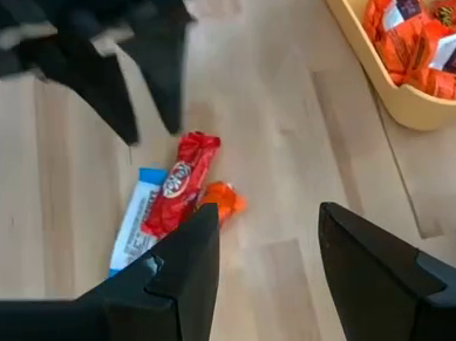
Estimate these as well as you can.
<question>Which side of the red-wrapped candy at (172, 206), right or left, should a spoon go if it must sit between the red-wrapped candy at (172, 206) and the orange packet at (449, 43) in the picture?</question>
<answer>Right.</answer>
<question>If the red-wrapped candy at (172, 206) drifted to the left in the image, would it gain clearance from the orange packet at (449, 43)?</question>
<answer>Yes.</answer>
